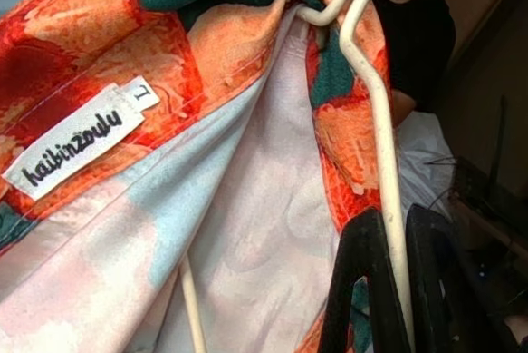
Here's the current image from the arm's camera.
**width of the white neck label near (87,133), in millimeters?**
about 15 millimeters

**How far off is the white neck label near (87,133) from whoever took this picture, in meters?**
about 0.182 meters

